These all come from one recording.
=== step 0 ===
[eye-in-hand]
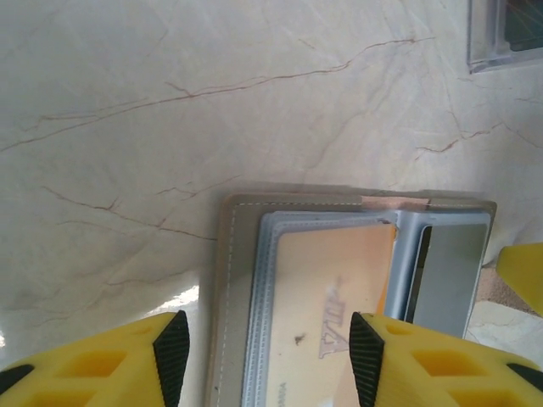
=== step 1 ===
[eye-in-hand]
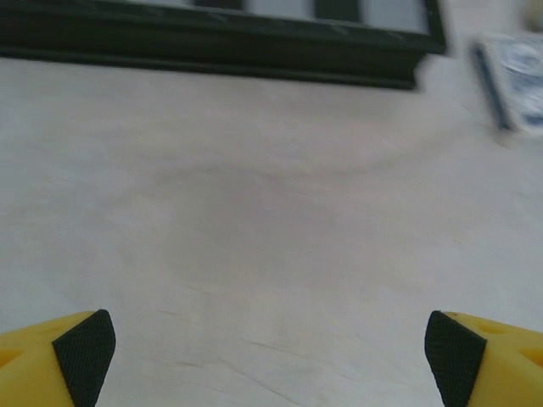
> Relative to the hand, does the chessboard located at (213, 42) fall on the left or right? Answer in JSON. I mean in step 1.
{"answer": "left"}
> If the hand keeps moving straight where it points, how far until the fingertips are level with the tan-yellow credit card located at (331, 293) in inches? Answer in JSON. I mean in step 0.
{"answer_in": 1.1}
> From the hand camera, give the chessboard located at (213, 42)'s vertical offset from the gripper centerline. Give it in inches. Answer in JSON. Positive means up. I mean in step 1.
{"up_in": 2.9}
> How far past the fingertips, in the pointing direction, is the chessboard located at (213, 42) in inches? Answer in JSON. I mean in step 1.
{"answer_in": 6.9}
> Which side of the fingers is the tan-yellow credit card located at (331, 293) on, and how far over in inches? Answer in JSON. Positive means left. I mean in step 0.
{"left_in": -0.9}
